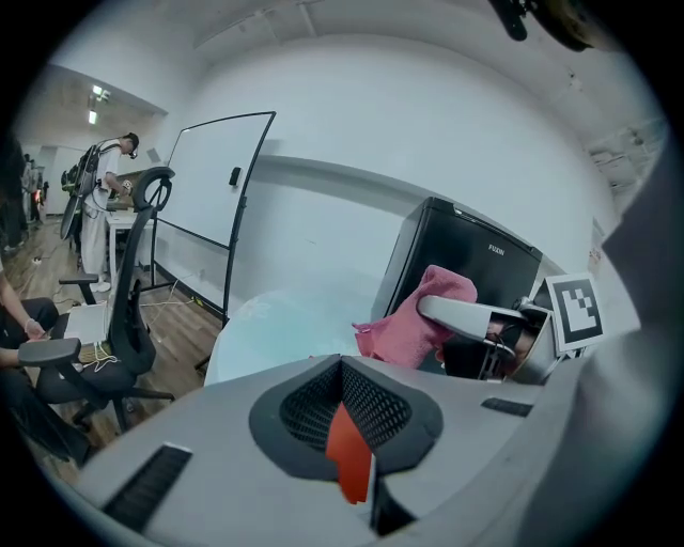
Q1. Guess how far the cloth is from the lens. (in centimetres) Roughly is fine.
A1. 16

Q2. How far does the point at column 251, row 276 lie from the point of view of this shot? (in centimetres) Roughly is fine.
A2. 116

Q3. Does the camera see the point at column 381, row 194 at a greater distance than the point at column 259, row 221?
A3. no

